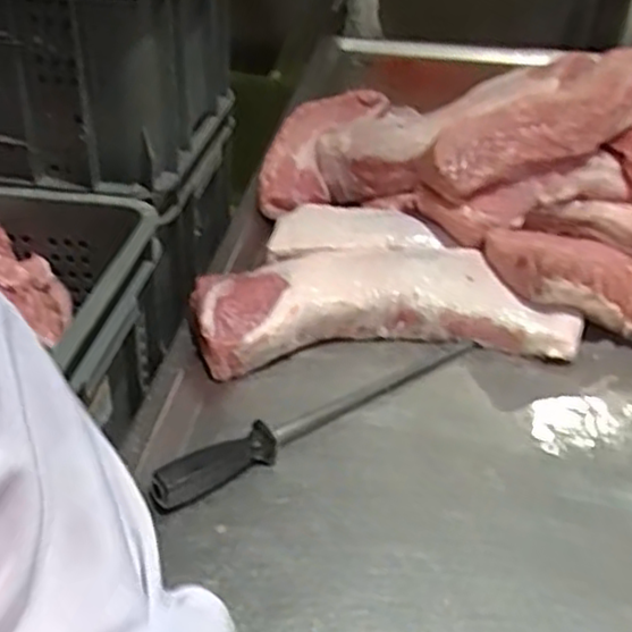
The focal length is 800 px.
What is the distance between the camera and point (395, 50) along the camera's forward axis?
1751 mm

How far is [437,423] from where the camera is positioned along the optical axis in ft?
2.690

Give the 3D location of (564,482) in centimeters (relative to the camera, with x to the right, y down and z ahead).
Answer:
(23.4, 15.6, 77.3)

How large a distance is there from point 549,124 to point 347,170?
0.285m

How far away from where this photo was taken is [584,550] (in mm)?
706

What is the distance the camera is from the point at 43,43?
2.440 ft

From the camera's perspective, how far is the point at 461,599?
0.663 metres

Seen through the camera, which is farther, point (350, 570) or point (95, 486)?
point (350, 570)

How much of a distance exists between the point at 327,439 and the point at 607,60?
64.8cm

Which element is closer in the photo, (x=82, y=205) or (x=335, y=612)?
(x=335, y=612)

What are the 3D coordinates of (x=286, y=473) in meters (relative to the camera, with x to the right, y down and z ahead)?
(-0.028, 0.146, 0.752)

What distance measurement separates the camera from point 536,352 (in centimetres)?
91.0

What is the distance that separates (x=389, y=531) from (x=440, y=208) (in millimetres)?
434

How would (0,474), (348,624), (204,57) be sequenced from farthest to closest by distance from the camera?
1. (204,57)
2. (348,624)
3. (0,474)

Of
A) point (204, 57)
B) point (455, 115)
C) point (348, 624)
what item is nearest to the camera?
point (348, 624)

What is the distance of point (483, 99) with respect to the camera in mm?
1055

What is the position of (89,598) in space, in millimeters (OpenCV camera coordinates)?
(-90, 112, 324)

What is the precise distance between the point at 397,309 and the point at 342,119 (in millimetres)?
455

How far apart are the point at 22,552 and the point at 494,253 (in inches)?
29.15

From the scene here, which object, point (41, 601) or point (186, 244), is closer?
point (41, 601)

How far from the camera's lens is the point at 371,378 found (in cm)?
86.7

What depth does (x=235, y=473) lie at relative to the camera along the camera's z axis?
73.4 cm

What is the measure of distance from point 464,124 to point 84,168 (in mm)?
498
